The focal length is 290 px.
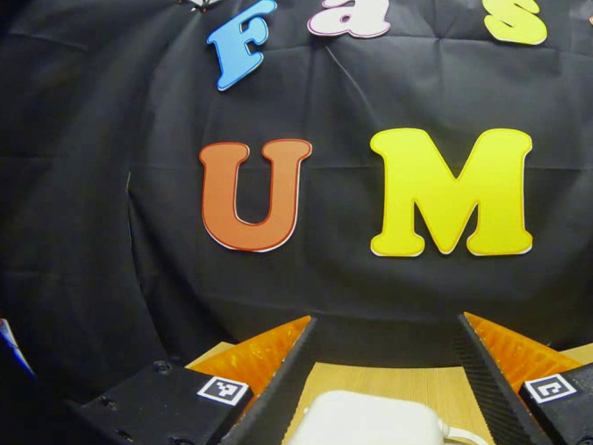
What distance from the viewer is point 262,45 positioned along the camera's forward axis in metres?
0.628

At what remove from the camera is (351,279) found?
0.571 meters

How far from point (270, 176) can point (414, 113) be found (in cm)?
34.3

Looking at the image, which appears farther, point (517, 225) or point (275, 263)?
point (275, 263)

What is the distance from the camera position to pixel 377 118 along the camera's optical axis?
514 mm

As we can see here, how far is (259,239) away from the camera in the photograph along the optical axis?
64.5 centimetres

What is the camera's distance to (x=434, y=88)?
0.455 metres

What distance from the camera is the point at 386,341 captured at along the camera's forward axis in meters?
0.558

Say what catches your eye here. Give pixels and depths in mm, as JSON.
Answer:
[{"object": "black cloth wall", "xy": [395, 292], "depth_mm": 537}]

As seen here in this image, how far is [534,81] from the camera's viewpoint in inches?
13.97

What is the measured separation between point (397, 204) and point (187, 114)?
2.070 ft

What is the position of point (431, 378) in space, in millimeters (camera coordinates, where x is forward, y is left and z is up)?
(498, -260, -414)

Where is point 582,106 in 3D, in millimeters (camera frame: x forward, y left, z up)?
(308, -571, 276)

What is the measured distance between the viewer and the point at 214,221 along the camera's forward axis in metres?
0.690

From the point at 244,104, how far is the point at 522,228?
70.3 cm

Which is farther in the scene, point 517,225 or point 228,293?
point 228,293

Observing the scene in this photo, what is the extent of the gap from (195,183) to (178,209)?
0.294 ft

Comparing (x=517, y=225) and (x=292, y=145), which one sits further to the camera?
(x=292, y=145)
